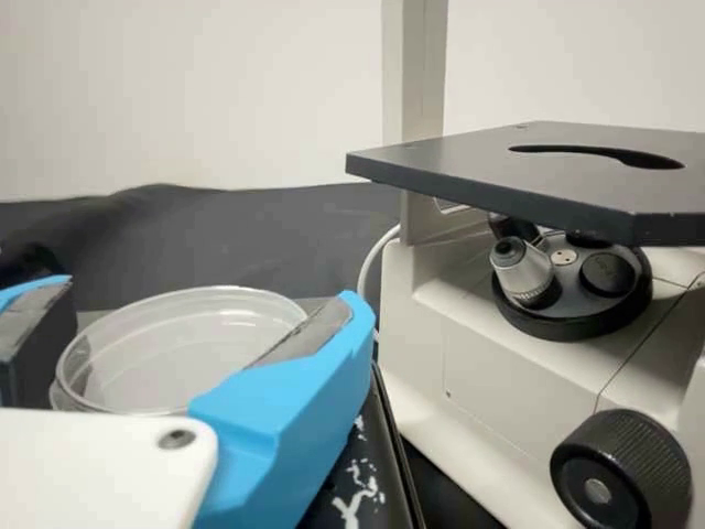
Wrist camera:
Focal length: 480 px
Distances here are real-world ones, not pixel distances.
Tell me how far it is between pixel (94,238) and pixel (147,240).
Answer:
6.3 centimetres
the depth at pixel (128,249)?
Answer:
57.2 centimetres
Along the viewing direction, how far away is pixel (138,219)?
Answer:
65.4 centimetres
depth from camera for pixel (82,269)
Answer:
52.6 centimetres
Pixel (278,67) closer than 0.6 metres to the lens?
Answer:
no
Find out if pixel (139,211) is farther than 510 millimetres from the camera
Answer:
yes
